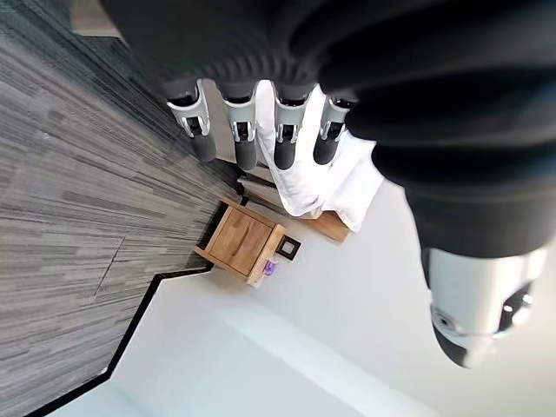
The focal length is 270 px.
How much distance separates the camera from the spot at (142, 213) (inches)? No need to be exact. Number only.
43
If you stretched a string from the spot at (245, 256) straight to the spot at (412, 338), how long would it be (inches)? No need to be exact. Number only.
42
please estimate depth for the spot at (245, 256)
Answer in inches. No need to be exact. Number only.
60
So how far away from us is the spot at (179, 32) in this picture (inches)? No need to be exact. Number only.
3
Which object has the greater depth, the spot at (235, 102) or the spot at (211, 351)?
spot at (211, 351)
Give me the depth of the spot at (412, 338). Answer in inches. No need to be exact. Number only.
61
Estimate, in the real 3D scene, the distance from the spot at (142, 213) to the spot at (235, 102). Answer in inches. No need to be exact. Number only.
44
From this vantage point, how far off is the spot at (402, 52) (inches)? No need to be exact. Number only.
2
